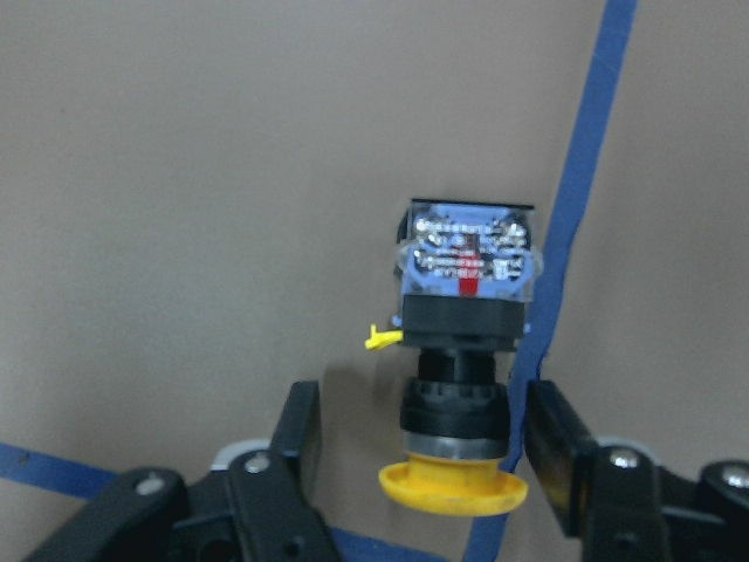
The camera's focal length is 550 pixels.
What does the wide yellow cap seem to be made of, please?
It looks like plastic.
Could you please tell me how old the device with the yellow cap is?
I can't tell its age from the photo.
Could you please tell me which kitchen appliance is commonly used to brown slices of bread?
A toaster.
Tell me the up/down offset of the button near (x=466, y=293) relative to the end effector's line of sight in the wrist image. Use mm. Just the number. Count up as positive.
38
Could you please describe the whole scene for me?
A push-button switch with a wide yellow cap, a black body and a clear-covered end lies on a plain brownish-grey surface. Blue strips run across the surface, one of them passing right beside the switch. Two dark gripper fingers reach in from the bottom of the view, one on either side of the yellow cap.
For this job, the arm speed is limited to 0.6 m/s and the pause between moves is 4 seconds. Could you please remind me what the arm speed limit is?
0.6 m/s
